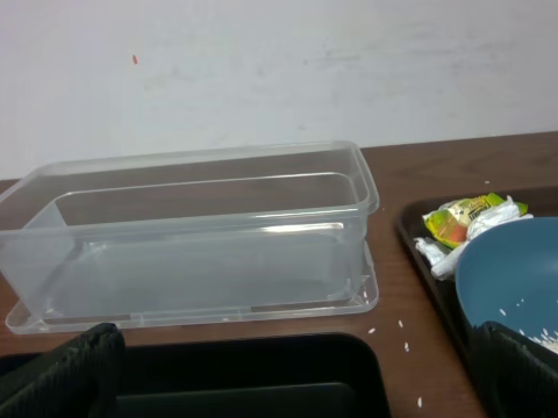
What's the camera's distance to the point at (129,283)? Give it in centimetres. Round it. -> About 31 cm.
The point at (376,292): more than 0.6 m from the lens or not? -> Nope.
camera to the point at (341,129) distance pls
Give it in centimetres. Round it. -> Maybe 60 cm.
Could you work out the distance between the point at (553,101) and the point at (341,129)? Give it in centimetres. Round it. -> Just about 34 cm.
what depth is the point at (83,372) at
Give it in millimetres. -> It's about 83 mm away.
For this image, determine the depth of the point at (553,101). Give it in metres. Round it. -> Roughly 0.58 m from the viewpoint.
